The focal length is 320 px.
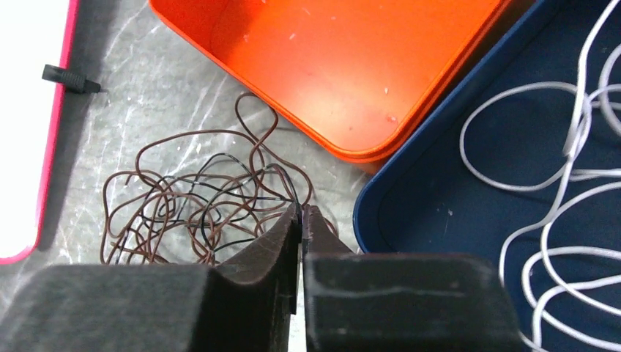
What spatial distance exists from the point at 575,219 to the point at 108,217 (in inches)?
12.48

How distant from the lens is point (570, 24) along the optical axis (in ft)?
0.497

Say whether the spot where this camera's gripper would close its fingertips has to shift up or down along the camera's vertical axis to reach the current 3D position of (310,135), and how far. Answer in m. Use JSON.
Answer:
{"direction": "up", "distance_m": 0.036}

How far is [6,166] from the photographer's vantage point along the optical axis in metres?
0.270

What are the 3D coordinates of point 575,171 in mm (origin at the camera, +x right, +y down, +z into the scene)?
(117, -1, 141)

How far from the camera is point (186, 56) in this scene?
10.00 inches

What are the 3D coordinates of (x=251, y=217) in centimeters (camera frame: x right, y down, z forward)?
(-4.3, 2.9, 21.2)

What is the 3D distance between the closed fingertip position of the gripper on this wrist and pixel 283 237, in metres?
0.050

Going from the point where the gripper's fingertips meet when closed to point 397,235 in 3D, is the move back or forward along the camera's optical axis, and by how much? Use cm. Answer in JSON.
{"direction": "forward", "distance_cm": 2.2}

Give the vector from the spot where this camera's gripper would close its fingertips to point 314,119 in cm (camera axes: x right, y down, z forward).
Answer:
(0.5, -5.3, 5.1)

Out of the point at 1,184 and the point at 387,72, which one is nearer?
the point at 387,72

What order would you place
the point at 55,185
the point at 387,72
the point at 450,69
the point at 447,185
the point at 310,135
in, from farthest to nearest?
1. the point at 55,185
2. the point at 387,72
3. the point at 447,185
4. the point at 310,135
5. the point at 450,69

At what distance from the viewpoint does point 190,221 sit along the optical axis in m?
0.231

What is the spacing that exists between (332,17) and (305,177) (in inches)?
4.09

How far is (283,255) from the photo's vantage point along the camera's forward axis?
8.5cm

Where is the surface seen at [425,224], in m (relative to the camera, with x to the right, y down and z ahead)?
(0.057, 0.026, 0.166)

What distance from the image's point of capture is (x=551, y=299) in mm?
140

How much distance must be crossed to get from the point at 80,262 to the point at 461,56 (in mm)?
327

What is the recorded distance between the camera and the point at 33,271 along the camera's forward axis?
298 mm

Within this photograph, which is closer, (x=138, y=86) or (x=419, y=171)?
(x=419, y=171)

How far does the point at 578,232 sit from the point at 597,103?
0.058 meters

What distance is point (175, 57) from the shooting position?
25.9 cm

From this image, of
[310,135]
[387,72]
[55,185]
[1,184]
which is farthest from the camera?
[55,185]

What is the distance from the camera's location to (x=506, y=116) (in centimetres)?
15.7

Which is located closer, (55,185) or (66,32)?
(66,32)

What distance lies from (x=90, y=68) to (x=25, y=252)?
0.581 ft
